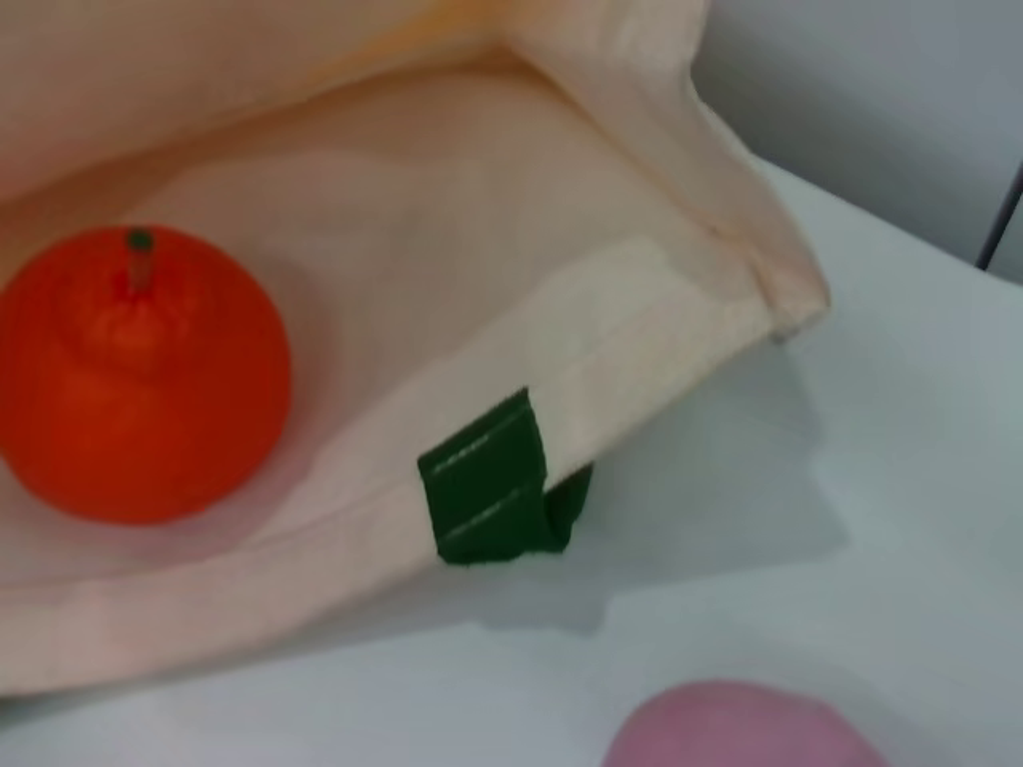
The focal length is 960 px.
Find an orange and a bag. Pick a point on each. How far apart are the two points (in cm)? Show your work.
Orange: at (147, 360), depth ≈ 23.6 cm
Bag: at (491, 208), depth ≈ 30.7 cm
Offset across the image ≈ 9.5 cm
Depth offset = 30.7 - 23.6 = 7.1 cm
Total distance = √(offset across the image² + depth offset²) = √(9.5² + 7.1²) = 11.9 cm
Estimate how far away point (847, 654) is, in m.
0.263
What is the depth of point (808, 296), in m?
0.216
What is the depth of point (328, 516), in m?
0.267
